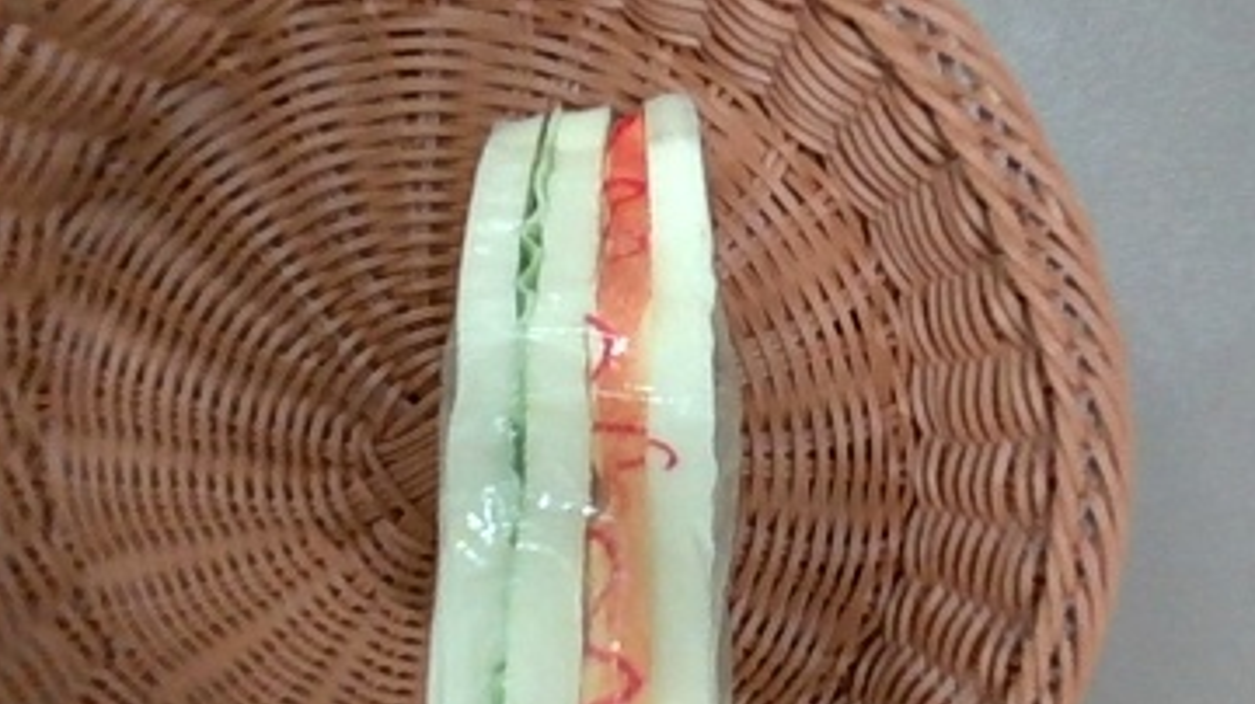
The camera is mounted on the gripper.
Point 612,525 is 10.4 centimeters above the tabletop.
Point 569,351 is 8.2 centimeters above the tabletop.
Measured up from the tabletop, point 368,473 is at 1.6 centimeters.
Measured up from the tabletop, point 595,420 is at 9.1 centimeters.
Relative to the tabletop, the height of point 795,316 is 1.8 centimeters.
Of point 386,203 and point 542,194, point 542,194 is higher.
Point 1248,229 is 0.0 centimeters above the tabletop.
